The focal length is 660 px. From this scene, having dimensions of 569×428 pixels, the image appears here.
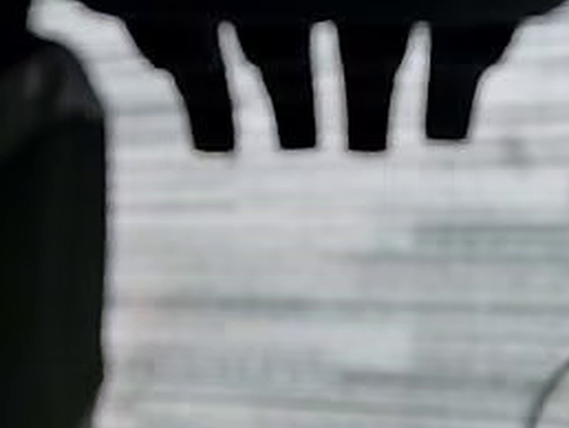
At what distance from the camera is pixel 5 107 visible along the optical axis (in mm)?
72

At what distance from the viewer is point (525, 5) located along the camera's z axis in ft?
0.21

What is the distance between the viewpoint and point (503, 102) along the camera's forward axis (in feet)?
1.90

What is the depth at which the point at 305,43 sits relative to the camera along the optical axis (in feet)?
0.33

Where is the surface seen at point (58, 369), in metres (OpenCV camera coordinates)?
(-0.029, 0.020, 0.092)

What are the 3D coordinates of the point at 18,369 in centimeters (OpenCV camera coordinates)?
(-3.1, 1.8, 8.6)

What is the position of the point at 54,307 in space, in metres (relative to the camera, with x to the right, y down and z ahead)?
(-0.028, 0.011, 0.088)

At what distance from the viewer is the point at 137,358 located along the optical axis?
24.62 inches

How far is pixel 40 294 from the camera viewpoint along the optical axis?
84mm

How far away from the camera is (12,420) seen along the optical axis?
8.8cm

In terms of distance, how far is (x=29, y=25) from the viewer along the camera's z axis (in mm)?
72

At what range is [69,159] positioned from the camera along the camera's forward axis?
82mm
